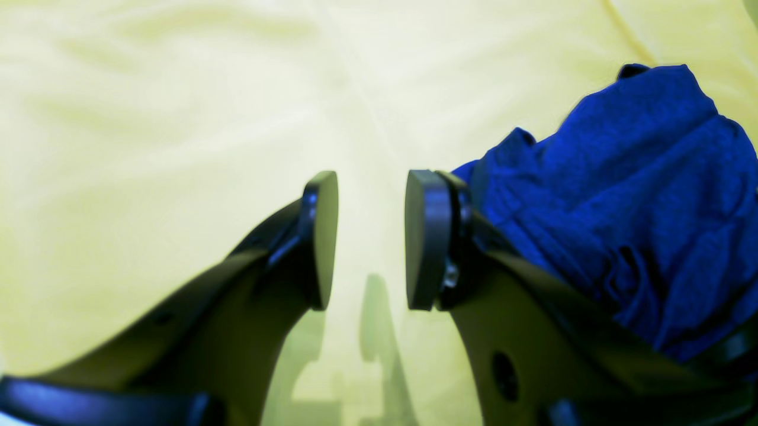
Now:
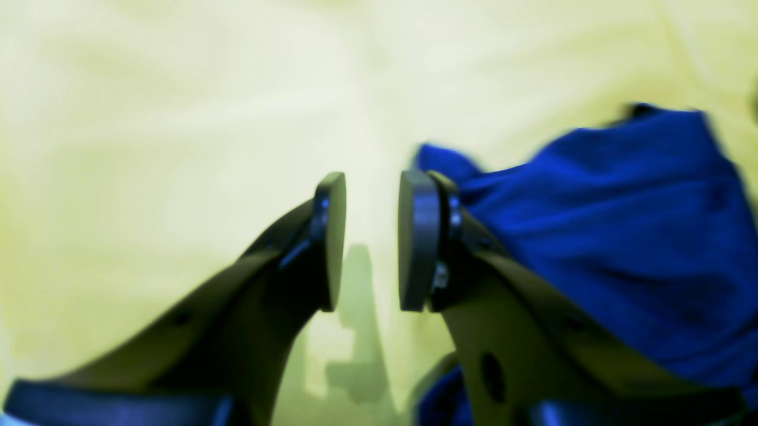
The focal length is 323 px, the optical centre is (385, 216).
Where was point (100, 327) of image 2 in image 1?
hidden
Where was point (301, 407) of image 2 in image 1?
out of view
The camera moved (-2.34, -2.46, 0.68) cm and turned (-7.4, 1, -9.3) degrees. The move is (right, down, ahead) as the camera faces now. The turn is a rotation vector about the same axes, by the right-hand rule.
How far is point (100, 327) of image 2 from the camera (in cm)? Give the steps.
In image 1: hidden, so can't triangulate
Depth by eye ≈ 16.6 cm
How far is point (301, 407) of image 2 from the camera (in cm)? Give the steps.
In image 1: out of view, so can't triangulate
Depth by eye ≈ 17.5 cm
